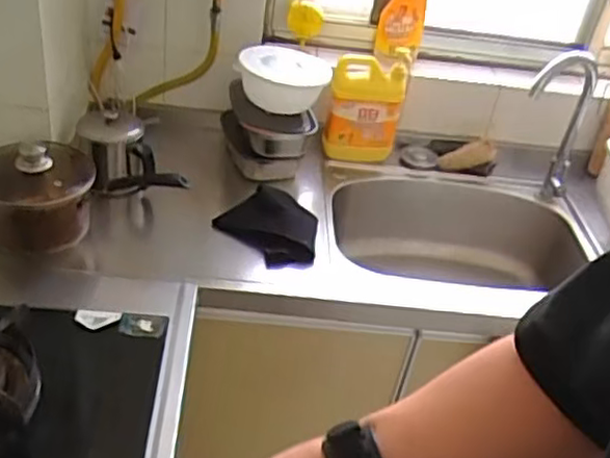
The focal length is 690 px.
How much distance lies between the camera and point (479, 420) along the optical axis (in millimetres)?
457

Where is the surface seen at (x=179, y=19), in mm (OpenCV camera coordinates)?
(-252, -421, 1380)

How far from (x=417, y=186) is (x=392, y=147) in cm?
11.3

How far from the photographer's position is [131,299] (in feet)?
3.930

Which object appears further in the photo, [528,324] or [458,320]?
[458,320]

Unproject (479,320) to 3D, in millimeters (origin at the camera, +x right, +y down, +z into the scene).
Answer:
(300, 157, 1210)

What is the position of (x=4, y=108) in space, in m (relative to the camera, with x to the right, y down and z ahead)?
(-0.530, -0.212, 1.198)

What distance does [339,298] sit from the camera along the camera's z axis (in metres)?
1.185

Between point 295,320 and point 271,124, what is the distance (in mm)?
427

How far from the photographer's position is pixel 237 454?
4.798 ft

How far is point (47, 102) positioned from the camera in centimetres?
118.9

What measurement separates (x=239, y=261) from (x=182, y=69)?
0.465 metres

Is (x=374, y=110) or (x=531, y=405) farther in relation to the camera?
(x=374, y=110)

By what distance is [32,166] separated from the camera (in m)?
1.091

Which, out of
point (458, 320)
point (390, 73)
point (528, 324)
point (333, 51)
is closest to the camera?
point (528, 324)

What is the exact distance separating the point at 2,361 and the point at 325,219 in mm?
701

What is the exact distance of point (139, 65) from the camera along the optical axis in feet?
4.723

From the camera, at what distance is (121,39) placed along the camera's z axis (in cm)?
138.4

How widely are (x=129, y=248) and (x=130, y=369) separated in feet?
1.382

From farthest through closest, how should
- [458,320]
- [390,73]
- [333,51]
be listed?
[333,51], [390,73], [458,320]

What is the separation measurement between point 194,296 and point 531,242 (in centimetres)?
88.8

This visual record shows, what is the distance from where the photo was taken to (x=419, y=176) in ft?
5.364

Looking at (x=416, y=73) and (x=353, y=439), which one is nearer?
(x=353, y=439)
